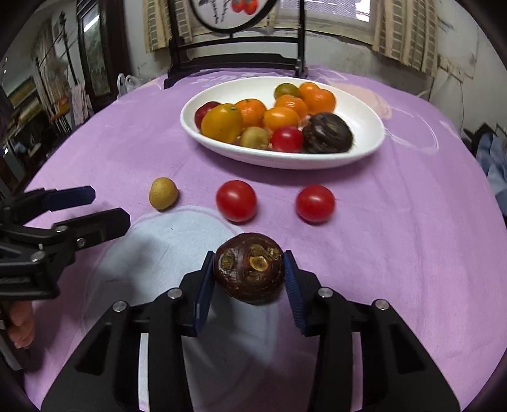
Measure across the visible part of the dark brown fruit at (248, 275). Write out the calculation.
Physical span: about 4.1 cm
Edge pixels: (248, 232), (248, 303)
Span in pixels = 303 - 232 = 71 px
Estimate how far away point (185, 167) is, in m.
0.19
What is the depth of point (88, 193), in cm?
14.1
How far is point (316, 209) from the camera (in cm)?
13.1
